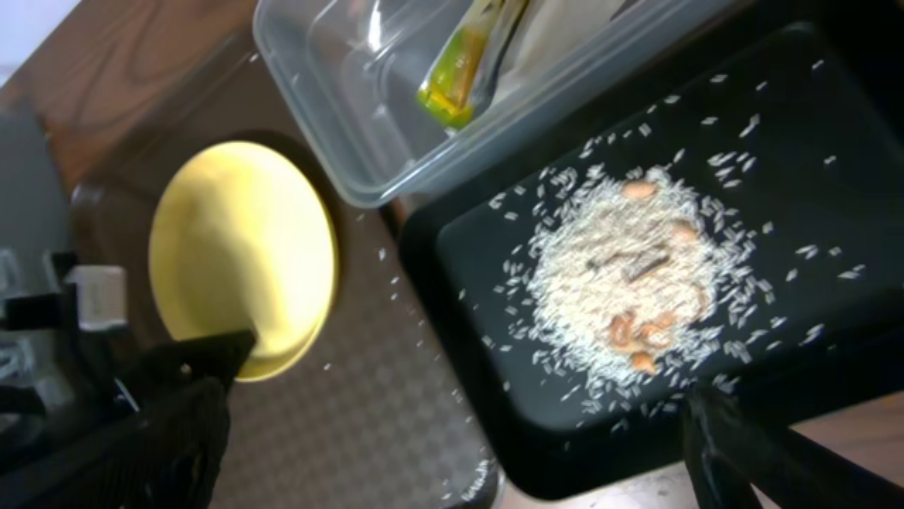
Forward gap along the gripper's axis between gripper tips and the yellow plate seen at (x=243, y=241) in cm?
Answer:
27.0
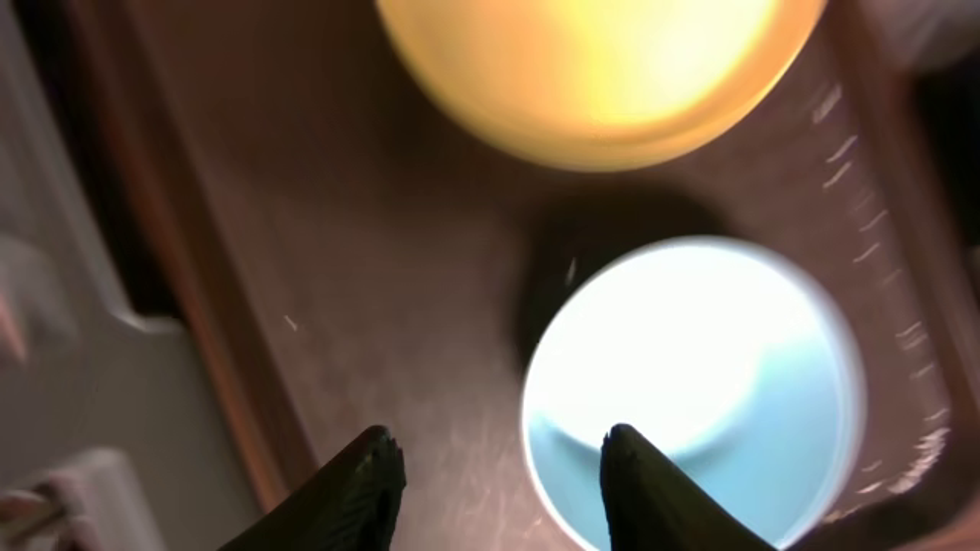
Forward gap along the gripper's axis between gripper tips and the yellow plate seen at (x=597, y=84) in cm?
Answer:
15.1
